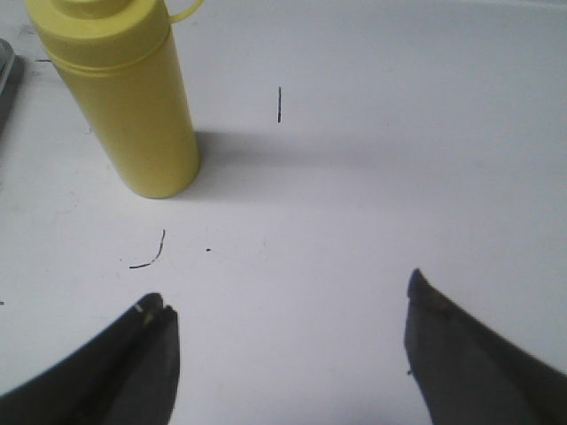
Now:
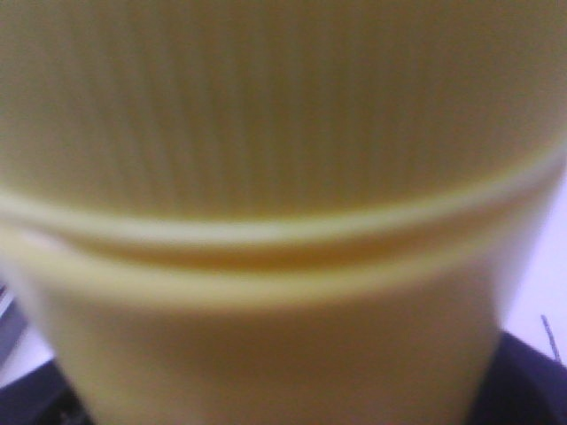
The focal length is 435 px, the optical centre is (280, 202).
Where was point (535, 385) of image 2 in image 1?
on the gripper
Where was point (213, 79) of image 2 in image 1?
out of view
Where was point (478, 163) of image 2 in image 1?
out of view
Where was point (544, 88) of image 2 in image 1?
out of view
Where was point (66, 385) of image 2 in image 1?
on the gripper
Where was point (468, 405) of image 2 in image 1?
on the gripper
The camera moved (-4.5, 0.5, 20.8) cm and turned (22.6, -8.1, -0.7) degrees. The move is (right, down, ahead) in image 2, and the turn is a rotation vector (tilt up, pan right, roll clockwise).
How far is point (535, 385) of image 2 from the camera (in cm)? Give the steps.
Same point in image 1: it moves with the camera, so can't triangulate
Depth by eye ≈ 7.0 cm
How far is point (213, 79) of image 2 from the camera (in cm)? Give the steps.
Same point in image 1: out of view, so can't triangulate
Depth by eye ≈ 17.4 cm
